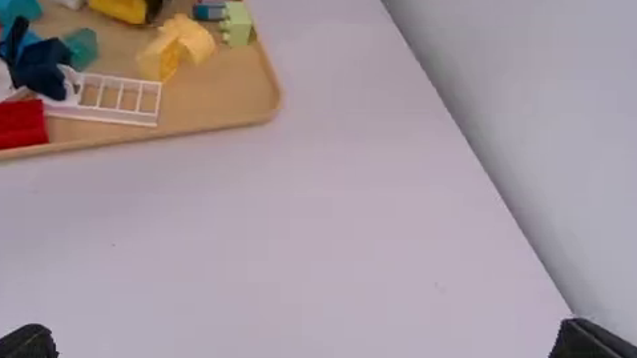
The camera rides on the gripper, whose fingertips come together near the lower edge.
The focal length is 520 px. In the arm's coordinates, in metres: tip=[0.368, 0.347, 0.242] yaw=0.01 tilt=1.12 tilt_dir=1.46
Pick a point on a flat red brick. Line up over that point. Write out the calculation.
Flat red brick: at (0, 127)
Going straight down, the gripper lands: below the image
Error right in the image ≈ -0.179 m
Error up in the image ≈ 0.227 m
Image right, in the arm's axes = (cos(yaw), sin(yaw)) = (cos(0.01), sin(0.01)) = (1.000, 0.010)
Image up, in the arm's axes = (-sin(yaw), cos(yaw)) = (-0.010, 1.000)
Move = error right · image right + error up · image up = -0.179 · (1.000, 0.010) + 0.227 · (-0.010, 1.000) = (-0.181, 0.225) m
Goal = tip + move = (0.368, 0.347) + (-0.181, 0.225) = (0.187, 0.572) m
Distance to move = √((-0.181)² + 0.225²) = 0.289 m
Lined up to begin with (within 0.02 m)? 0.289 ≥ 0.02, so no
